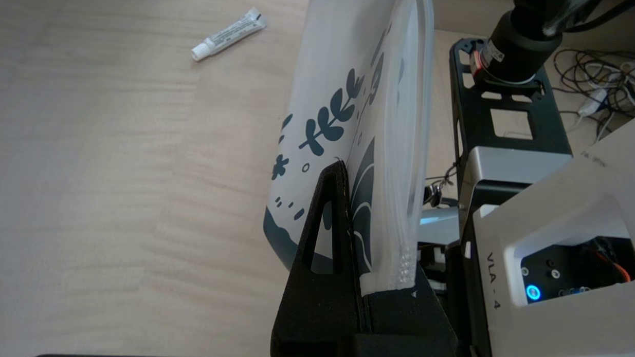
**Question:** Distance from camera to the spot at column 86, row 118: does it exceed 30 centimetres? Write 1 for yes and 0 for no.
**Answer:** 0

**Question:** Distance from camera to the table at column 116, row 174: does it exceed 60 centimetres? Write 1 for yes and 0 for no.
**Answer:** 0

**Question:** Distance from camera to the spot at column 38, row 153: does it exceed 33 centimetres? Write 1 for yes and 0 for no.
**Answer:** 0

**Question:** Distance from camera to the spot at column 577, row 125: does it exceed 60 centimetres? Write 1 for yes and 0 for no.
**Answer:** 1

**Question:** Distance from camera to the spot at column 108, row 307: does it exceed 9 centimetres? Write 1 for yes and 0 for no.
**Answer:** 1

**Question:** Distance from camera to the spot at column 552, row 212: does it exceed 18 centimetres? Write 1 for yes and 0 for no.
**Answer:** 1

